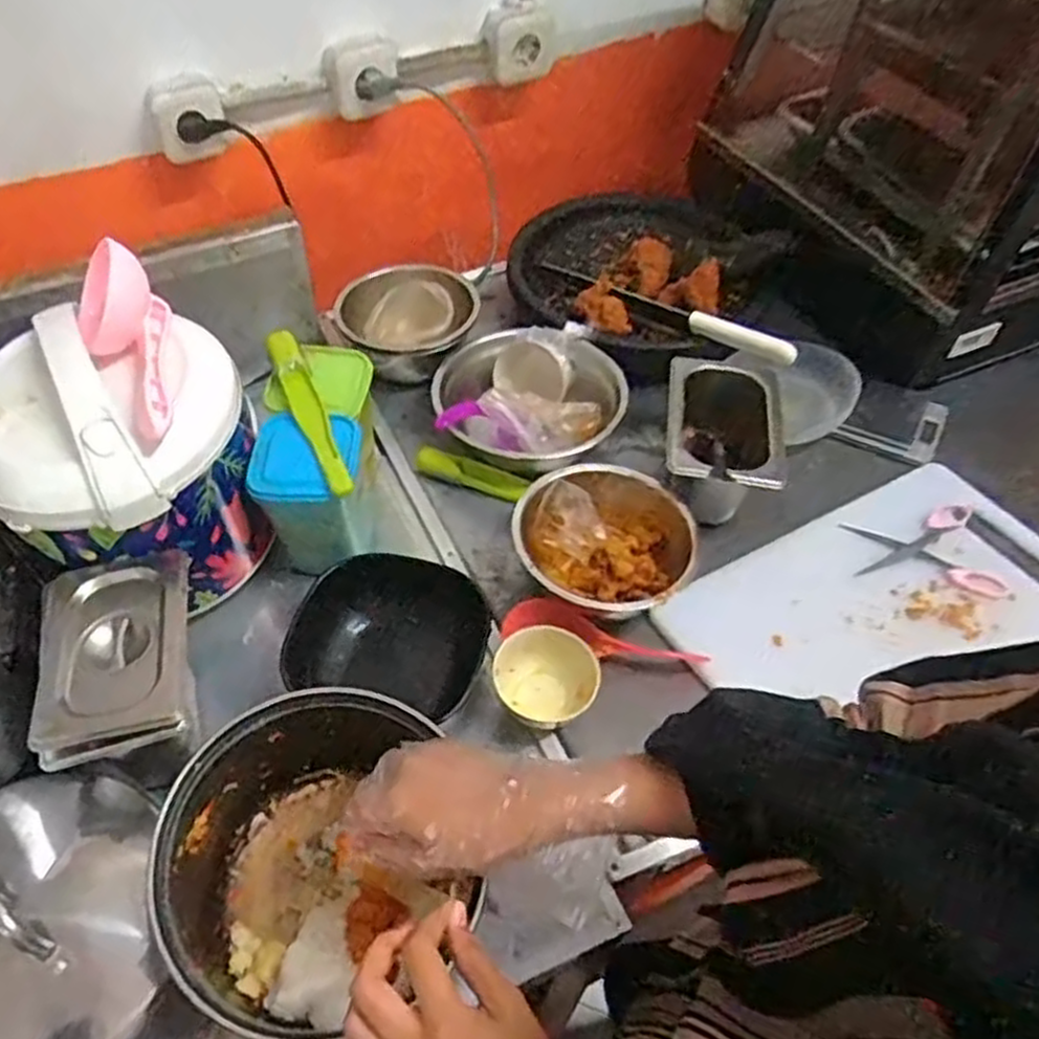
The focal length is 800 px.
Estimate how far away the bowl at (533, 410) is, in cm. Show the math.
Edge pixels: (431, 399), (628, 399)
True size parallel to the image plane: about 22.4 cm
Apparent size = 628 - 431 = 197 px
Depth = focal length * true size / apparent size = 800 * 22.4 / 197 = 91.0 cm
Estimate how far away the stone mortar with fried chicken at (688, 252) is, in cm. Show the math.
Edge pixels: (518, 286), (794, 346)
True size parallel to the image plane: about 37.2 cm
Apparent size = sqrt((794 - 518)^2 + (346 - 286)^2) = 282 px
Depth = focal length * true size / apparent size = 800 * 37.2 / 282 = 105.5 cm
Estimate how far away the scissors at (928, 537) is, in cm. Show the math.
Edge pixels: (857, 570), (1006, 595)
True size parallel to the image plane: about 15.6 cm
Apparent size = sqrt((1006 - 857)^2 + (595 - 570)^2) = 151 px
Depth = focal length * true size / apparent size = 800 * 15.6 / 151 = 82.6 cm
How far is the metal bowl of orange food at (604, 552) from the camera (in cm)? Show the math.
Edge pixels: (512, 542), (698, 543)
True size parallel to the image plane: about 18.2 cm
Apparent size = sqrt((698 - 512)^2 + (543 - 542)^2) = 186 px
Depth = focal length * true size / apparent size = 800 * 18.2 / 186 = 78.3 cm
